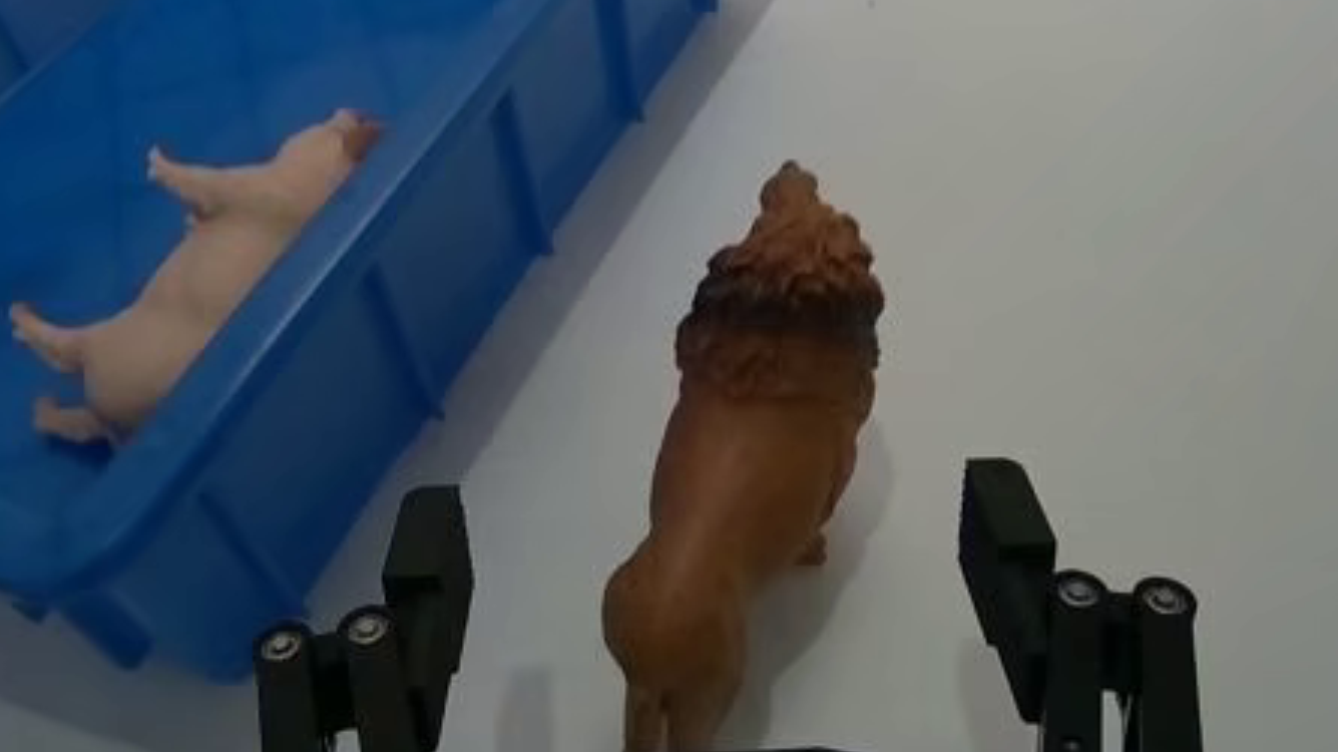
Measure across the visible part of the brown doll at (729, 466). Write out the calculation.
True span: about 3.0 cm
Opposite edges: (661, 447), (838, 496)
Apparent span = sqrt((838 - 661)^2 + (496 - 447)^2) = 184 px
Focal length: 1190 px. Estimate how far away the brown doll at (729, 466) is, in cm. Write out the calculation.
Depth = focal length * true span / apparent span = 1190 * 3.0 / 184 = 19.4 cm
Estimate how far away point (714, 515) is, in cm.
17.8
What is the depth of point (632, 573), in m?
0.17
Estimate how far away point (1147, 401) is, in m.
0.24
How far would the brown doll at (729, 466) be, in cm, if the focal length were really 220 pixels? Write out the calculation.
Depth = focal length * true span / apparent span = 220 * 3.0 / 184 = 3.6 cm
